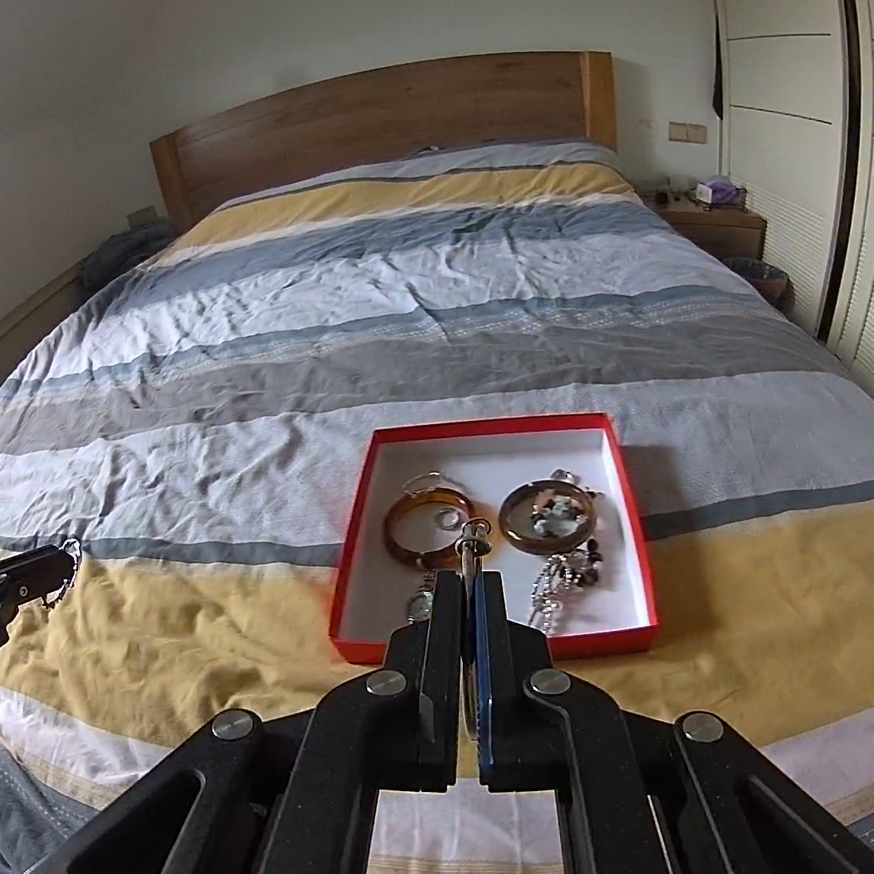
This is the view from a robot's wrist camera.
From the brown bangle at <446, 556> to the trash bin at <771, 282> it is 63 inches.
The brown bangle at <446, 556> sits 14 inches from the camera.
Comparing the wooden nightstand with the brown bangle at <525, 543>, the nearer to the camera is the brown bangle.
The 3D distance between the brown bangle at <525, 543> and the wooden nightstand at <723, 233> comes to 64 inches.
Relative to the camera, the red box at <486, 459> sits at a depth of 17 inches.
